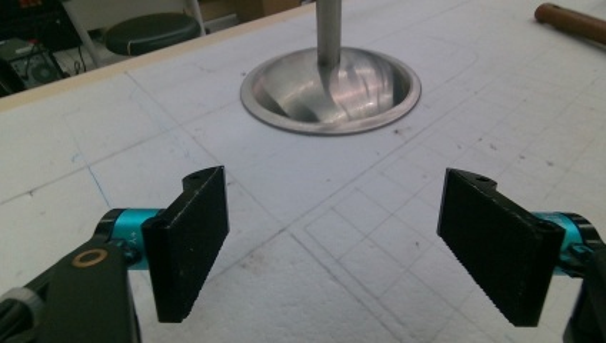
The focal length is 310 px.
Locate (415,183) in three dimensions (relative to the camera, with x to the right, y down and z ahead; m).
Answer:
(0.064, 0.007, 0.177)

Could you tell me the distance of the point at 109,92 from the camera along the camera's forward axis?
0.278 metres

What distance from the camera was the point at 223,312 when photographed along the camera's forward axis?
129 millimetres

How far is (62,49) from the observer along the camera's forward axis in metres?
2.219

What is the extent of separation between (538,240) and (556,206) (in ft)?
0.416

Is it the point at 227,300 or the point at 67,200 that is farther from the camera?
the point at 67,200

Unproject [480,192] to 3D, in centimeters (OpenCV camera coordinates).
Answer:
(4.7, 0.5, 8.2)

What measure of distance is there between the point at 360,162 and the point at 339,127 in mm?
35

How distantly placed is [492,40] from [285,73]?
227mm

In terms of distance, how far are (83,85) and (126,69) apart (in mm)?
42

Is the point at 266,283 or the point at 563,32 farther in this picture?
the point at 563,32

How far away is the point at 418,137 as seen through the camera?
20.8 centimetres

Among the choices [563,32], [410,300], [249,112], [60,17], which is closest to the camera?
[410,300]

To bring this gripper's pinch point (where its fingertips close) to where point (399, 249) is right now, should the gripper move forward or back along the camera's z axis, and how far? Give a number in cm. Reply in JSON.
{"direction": "forward", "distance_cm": 3.3}

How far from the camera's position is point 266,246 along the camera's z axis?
0.151m

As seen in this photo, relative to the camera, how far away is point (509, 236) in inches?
2.82

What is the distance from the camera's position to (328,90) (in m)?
0.243

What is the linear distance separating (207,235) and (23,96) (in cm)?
31.4

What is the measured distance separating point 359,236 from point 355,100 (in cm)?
11.9

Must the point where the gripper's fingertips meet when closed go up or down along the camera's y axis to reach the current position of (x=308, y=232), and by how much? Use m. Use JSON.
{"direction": "down", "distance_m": 0.023}

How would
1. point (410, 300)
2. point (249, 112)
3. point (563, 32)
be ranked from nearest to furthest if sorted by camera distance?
point (410, 300) < point (249, 112) < point (563, 32)

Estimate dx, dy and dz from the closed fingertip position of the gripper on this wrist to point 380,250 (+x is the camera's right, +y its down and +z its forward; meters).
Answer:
(0.027, 0.030, 0.033)

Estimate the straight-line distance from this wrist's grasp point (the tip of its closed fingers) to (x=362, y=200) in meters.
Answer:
0.061

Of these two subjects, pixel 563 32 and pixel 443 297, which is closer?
pixel 443 297

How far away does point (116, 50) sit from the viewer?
1.009 m

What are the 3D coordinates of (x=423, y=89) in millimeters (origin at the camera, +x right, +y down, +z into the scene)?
(99, -68, 255)

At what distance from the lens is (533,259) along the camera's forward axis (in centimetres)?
6.5
